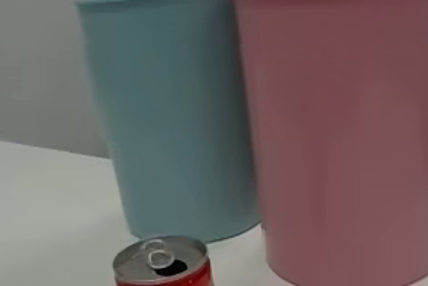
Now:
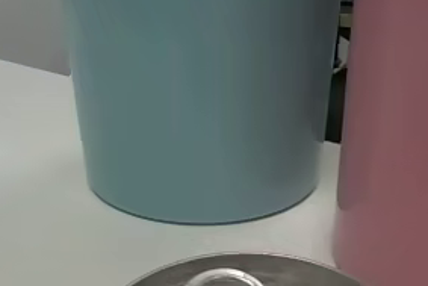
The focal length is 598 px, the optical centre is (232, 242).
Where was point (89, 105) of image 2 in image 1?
[123, 181]
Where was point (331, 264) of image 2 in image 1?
[262, 259]
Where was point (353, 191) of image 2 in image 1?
[262, 216]
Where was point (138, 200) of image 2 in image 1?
[154, 233]
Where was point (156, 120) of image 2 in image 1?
[159, 187]
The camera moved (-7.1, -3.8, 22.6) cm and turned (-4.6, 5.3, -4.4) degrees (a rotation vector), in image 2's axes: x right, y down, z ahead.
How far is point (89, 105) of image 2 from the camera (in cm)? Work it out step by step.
In image 1: (123, 181)
Lens distortion: small
Corrected for the turn = (123, 181) rotated by (4.6, -5.3, 4.4) degrees = (70, 119)
Parallax in x = 70 - 89 = -19 px
Pixels from centre = 70 - 232 = -162 px
Depth = (focal length * move right - pixels from centre * move ahead) / parallax = (598 * (-7.1) - (-162) * 22.6) / (-19) = (-4245.8 - (-3661.2)) / (-19) = -584.6 / (-19) = 30.8 cm
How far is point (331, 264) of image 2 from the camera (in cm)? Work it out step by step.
In image 1: (262, 259)
Lens distortion: small
Corrected for the turn = (262, 259) rotated by (4.6, -5.3, 4.4) degrees = (207, 211)
Parallax in x = 207 - 331 = -124 px
Pixels from centre = 207 - 232 = -25 px
Depth = (focal length * move right - pixels from centre * move ahead) / parallax = (598 * (-7.1) - (-25) * 22.6) / (-124) = (-4245.8 - (-565)) / (-124) = -3680.8 / (-124) = 29.7 cm
